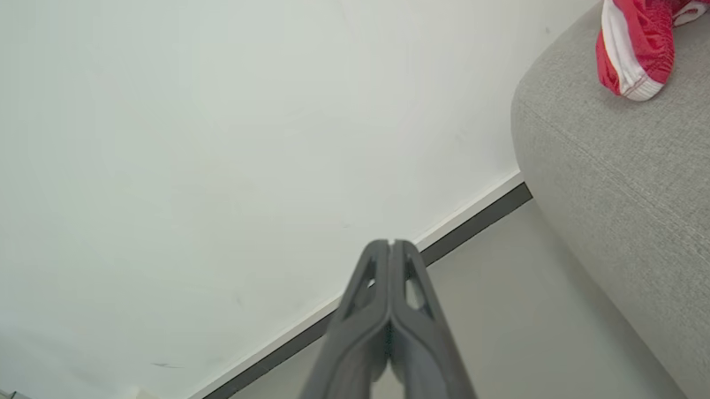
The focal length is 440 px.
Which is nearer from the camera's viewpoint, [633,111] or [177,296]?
[633,111]

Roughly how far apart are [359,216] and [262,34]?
0.352 metres

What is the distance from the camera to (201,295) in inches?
35.96

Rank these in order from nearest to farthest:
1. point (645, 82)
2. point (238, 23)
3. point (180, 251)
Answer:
point (645, 82) → point (238, 23) → point (180, 251)

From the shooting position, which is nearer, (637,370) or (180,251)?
(637,370)

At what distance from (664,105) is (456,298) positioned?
1.851ft

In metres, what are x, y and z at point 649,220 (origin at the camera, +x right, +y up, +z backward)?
(0.186, -0.013, -0.256)

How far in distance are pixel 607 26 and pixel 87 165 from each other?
788 millimetres

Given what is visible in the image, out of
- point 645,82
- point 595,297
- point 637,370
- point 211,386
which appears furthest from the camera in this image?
point 211,386

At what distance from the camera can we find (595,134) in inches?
12.61

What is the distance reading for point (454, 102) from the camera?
73.2 centimetres

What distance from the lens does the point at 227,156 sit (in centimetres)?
76.8

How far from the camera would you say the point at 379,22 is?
2.201ft

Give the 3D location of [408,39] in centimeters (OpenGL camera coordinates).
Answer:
(8.2, 24.8, -68.3)

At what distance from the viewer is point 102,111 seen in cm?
72.6

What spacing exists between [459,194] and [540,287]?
235mm

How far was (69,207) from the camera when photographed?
2.646 feet

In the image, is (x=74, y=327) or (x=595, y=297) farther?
(x=74, y=327)

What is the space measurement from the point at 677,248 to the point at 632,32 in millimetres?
140

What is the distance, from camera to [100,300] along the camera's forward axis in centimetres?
91.1

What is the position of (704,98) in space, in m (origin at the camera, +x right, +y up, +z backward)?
(0.216, 0.064, -0.249)

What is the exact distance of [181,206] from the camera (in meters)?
0.811

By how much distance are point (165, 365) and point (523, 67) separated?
98.0cm
